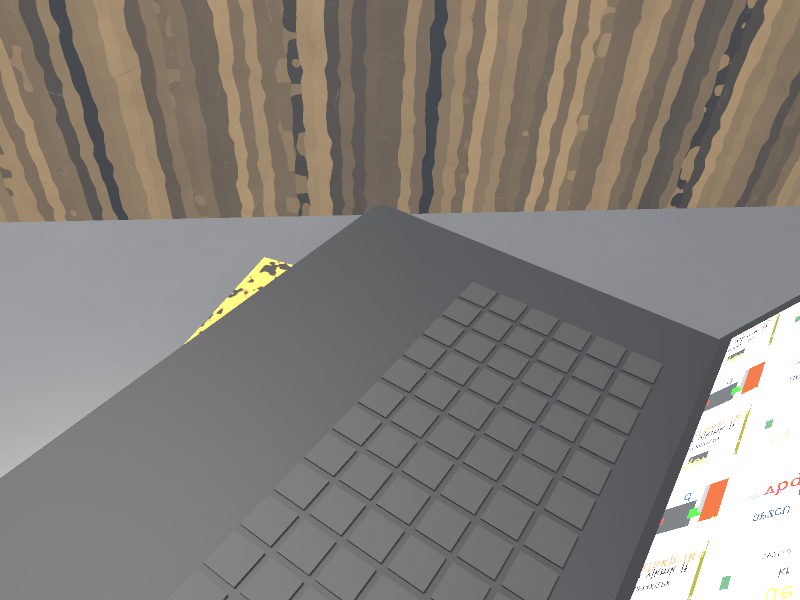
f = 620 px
Checking the spot at pixel column 57, row 489 against the spot at pixel column 308, row 401, the one with less depth is the spot at pixel column 57, row 489.
Checking the spot at pixel column 727, row 358 against the spot at pixel column 240, row 575, the one with less depth is the spot at pixel column 240, row 575.
Checking the spot at pixel column 788, row 339 against the spot at pixel column 442, row 554, the one with less depth is the spot at pixel column 442, row 554.
The z-distance from the camera to the spot at pixel column 336, row 446 is 271 mm.
